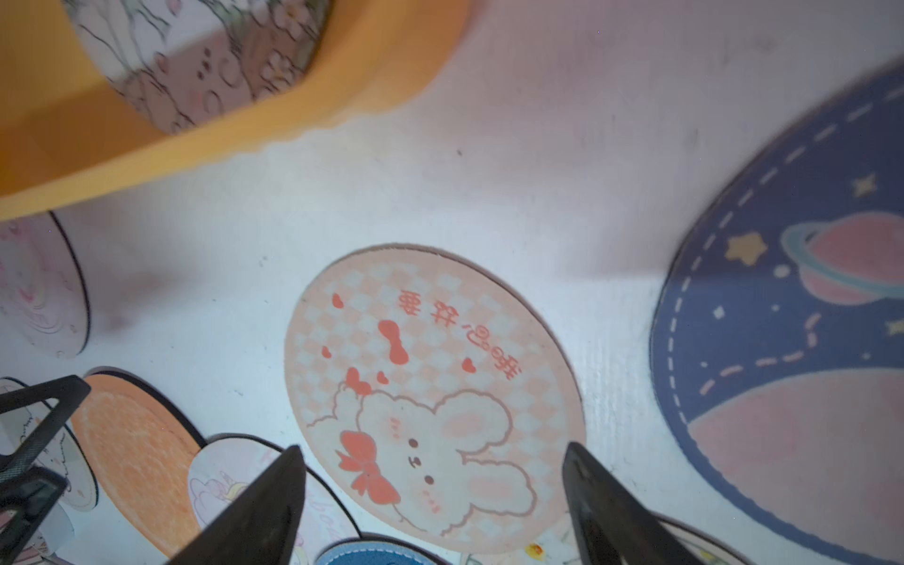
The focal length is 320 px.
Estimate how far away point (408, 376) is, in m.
0.183
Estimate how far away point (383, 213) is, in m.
0.162
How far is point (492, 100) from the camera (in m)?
0.133
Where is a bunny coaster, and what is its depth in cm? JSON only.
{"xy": [434, 399], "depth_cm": 18.1}
